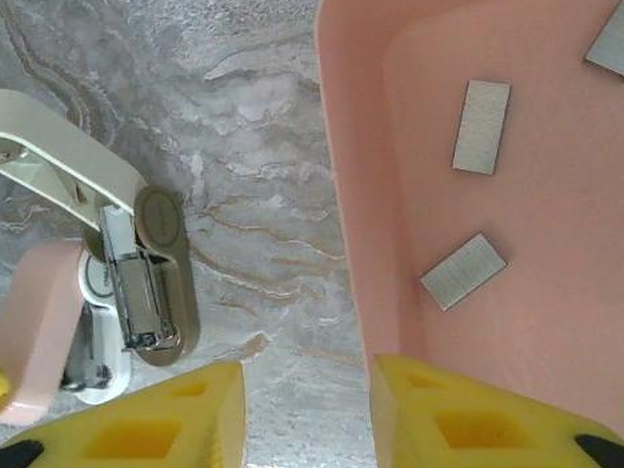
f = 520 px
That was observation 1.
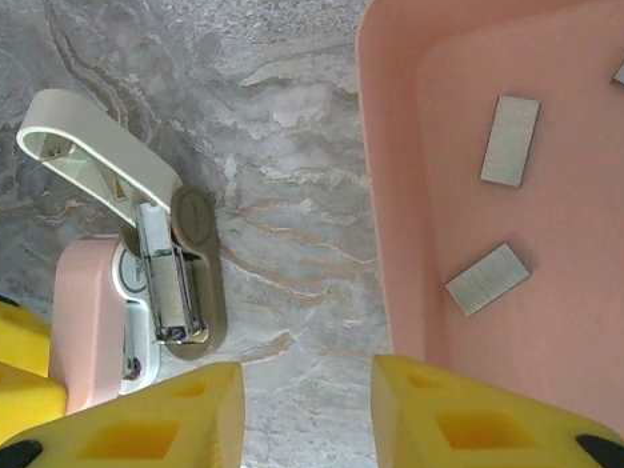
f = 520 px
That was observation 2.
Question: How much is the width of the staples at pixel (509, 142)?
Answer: 1.2 cm

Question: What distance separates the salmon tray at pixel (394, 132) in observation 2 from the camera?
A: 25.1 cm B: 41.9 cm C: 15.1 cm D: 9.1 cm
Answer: C: 15.1 cm

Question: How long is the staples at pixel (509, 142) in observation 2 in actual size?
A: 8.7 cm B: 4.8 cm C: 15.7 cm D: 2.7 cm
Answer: D: 2.7 cm

